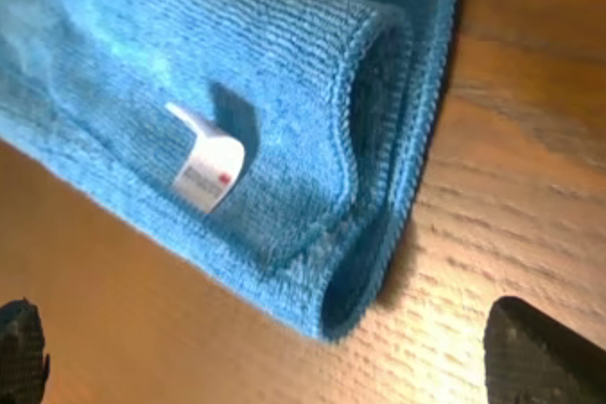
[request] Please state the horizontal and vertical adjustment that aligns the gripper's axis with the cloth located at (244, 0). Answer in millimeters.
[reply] Left 4 mm, up 38 mm.
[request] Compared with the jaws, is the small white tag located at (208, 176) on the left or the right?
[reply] Left.
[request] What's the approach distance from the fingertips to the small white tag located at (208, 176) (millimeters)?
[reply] 85 mm.
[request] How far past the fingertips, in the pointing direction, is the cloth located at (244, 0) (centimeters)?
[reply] 8.3 cm.
